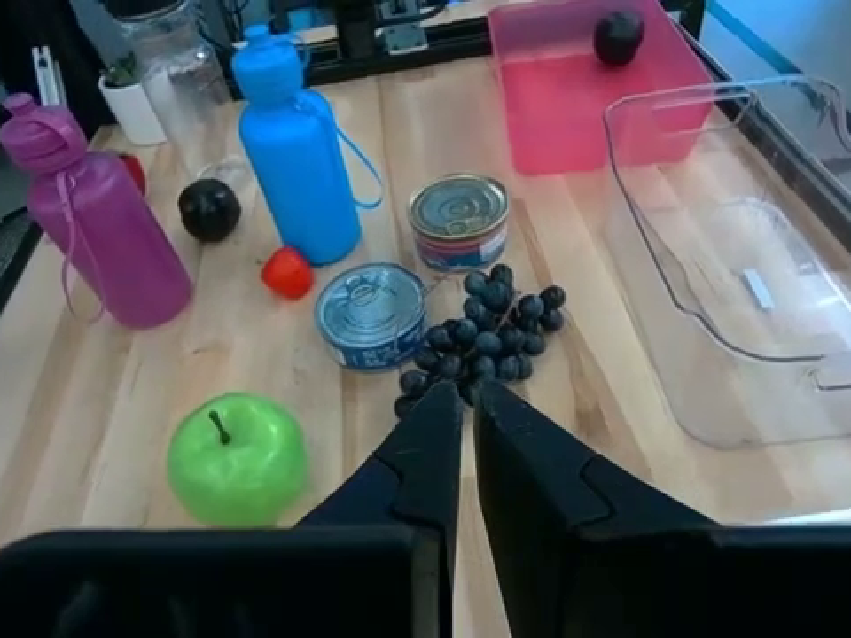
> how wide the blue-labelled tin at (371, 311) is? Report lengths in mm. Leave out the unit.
81
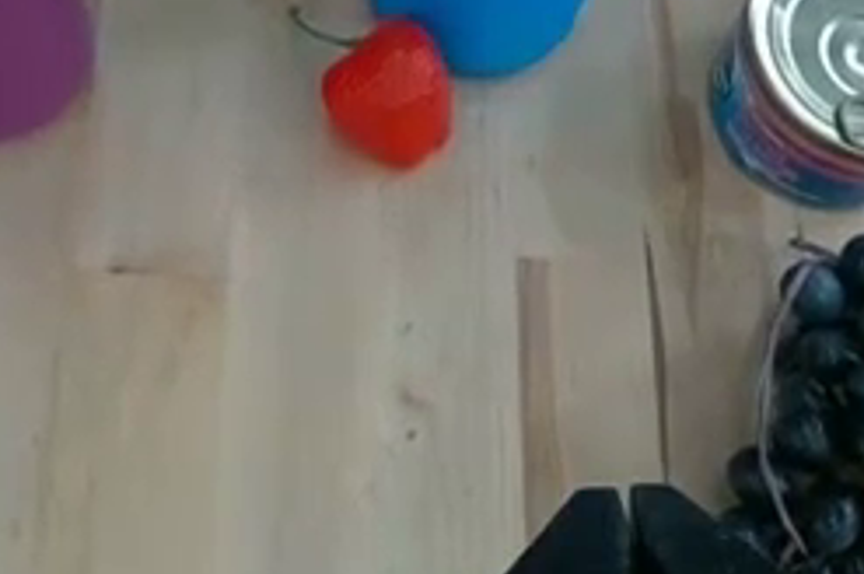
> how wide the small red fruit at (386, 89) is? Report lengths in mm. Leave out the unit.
37
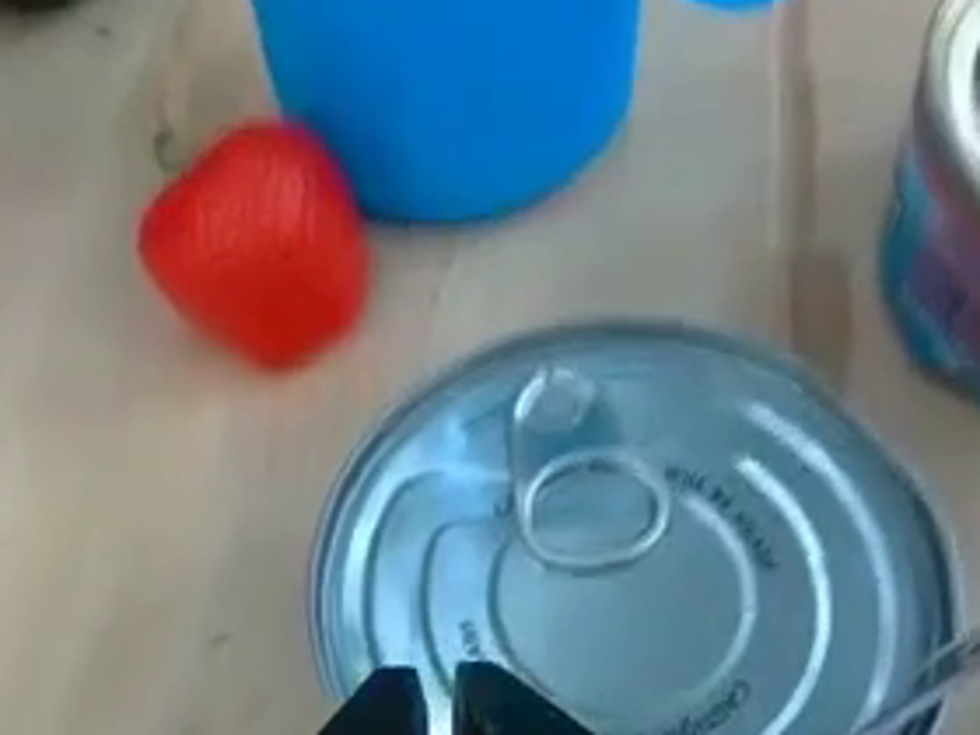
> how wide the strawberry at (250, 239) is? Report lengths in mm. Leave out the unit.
40
